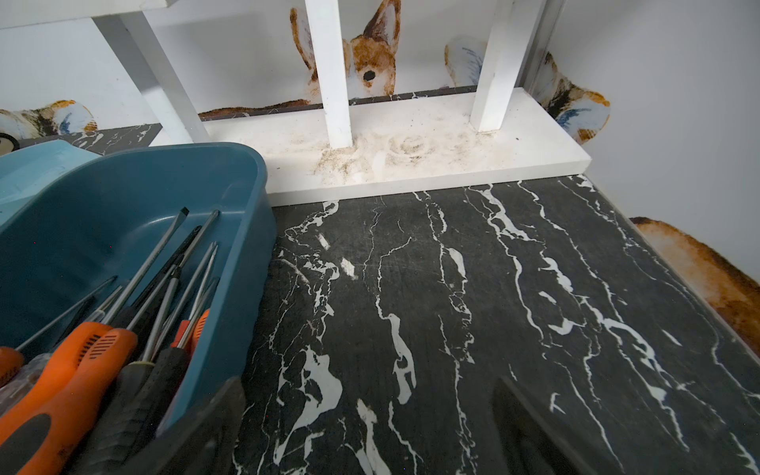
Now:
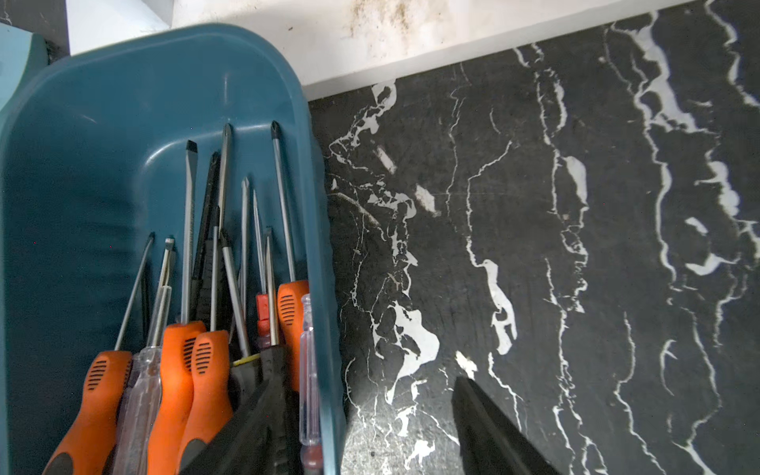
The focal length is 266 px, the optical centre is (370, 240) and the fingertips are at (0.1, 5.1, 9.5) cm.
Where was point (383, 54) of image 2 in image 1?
[330, 183]
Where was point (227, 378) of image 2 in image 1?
[114, 374]
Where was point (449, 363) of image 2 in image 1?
[350, 413]
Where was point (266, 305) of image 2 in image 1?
[186, 327]
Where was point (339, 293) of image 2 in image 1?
[258, 335]
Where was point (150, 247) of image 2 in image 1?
[107, 284]
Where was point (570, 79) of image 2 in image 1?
[447, 208]
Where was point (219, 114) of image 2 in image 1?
[214, 202]
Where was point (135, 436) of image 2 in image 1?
out of view
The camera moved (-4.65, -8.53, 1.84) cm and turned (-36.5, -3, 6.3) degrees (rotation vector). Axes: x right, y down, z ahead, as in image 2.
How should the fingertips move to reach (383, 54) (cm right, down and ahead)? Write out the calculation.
In image 1: (330, 183)
Lens distortion: small
Without the rotation = (330, 183) rotated by (36.5, 3, -6.3) degrees = (308, -51)
Parallax in y = -51 - 54 = -105 px
Pixels from centre = -51 - 240 = -291 px
Depth = (focal length * move down - pixels from centre * move ahead) / parallax = (266 * (-8.53) - (-291) * 1.84) / (-105) = (-2268.98 - (-535.44)) / (-105) = -1733.54 / (-105) = 16.5 cm
Right of the camera ≈ 0.8 cm
Down from the camera ≈ -10.7 cm
From the fingertips = (right, down, depth) - fingertips = (0.8, -10.7, 16.5) - (0.1, 5.1, 9.5) = (0.7, -15.8, 7.0) cm
Is that point where the fingertips would close? no
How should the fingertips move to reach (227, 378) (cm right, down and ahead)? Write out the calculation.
In image 1: (114, 374)
Lens distortion: small
Without the rotation = (114, 374) rotated by (36.5, 3, -6.3) degrees = (171, 215)
Parallax in y = 215 - 378 = -163 px
Pixels from centre = 215 - 240 = -25 px
Depth = (focal length * move down - pixels from centre * move ahead) / parallax = (266 * (-8.53) - (-25) * 1.84) / (-163) = (-2268.98 - (-46)) / (-163) = -2222.98 / (-163) = 13.6 cm
Right of the camera ≈ -7.3 cm
Down from the camera ≈ 6.6 cm
From the fingertips = (right, down, depth) - fingertips = (-7.3, 6.6, 13.6) - (0.1, 5.1, 9.5) = (-7.4, 1.5, 4.1) cm
Is that point where the fingertips would close? no
